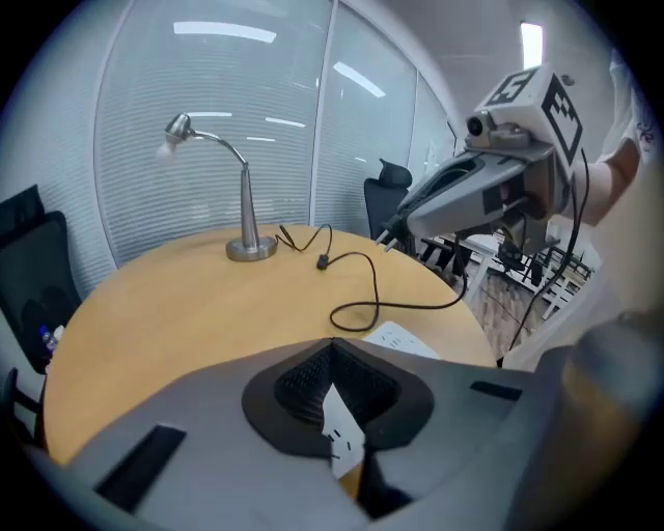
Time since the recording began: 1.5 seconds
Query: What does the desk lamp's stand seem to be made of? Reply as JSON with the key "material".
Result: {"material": "metal"}
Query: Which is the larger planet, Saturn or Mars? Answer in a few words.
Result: Saturn is larger
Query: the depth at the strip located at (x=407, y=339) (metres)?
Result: 0.18 m
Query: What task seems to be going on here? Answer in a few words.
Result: Plugging in a desk lamp
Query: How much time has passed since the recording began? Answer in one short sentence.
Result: 1.5 seconds have passed since the recording began.
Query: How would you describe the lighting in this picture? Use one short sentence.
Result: The room is brightly and fairly evenly lit, with ceiling lights reflected in the glass.
